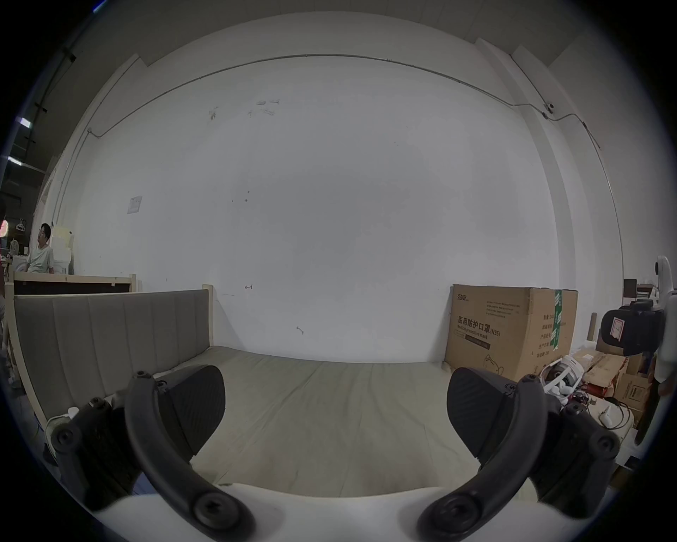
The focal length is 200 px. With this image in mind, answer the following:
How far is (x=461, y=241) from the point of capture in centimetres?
115.4

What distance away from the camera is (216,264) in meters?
1.13

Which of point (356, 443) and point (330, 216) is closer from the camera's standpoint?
point (356, 443)

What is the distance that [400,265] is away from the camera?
45.16 inches

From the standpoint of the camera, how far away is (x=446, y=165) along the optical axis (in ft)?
3.84

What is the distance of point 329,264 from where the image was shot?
1145 millimetres

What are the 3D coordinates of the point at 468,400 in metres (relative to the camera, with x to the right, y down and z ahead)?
(0.057, 0.056, 0.064)

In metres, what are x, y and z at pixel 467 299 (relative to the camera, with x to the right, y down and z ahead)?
(0.720, 0.154, 0.972)

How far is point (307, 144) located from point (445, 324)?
149.2cm

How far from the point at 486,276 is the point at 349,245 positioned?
97.5cm

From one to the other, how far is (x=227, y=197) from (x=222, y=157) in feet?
1.18

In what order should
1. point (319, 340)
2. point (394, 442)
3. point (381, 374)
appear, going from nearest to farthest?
1. point (394, 442)
2. point (381, 374)
3. point (319, 340)

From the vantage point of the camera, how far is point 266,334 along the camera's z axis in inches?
44.07

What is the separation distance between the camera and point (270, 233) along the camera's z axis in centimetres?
114.7

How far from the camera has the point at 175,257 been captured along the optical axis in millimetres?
1117

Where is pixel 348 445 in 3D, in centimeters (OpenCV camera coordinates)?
(2.8, 49.3, 43.0)

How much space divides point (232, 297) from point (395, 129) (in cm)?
160.2

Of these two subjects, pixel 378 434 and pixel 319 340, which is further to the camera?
pixel 319 340

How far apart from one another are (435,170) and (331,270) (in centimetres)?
99.1

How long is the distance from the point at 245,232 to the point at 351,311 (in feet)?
2.64

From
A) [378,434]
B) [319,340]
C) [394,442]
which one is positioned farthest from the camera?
[319,340]

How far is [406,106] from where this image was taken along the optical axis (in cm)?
119.7

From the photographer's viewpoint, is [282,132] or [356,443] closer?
[356,443]
